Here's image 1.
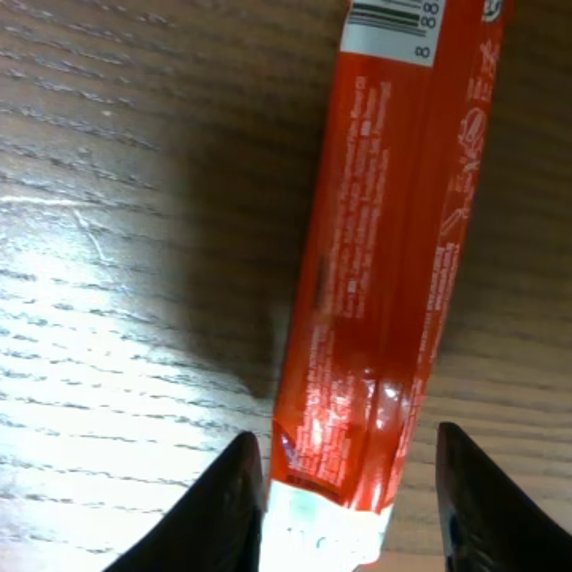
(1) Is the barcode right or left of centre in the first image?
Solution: right
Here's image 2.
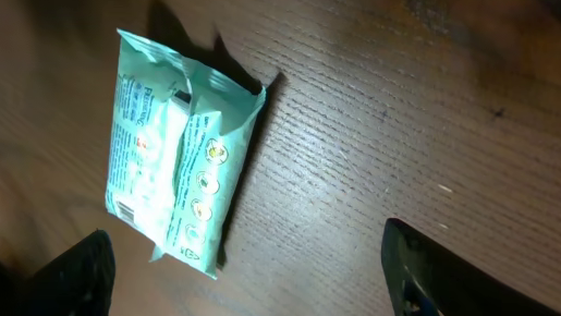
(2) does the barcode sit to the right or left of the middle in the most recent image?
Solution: left
